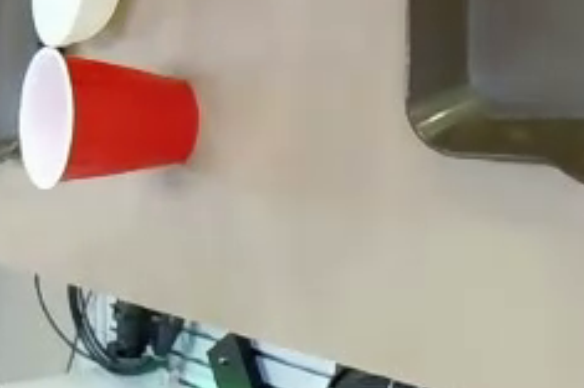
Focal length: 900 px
Query: Measure the width of the cup @ (93, 118) from the image.
Result: Approximately 7.7cm.
Query: Give the depth of the cup @ (93, 118) relative to the camera.
Result: 56.7cm.
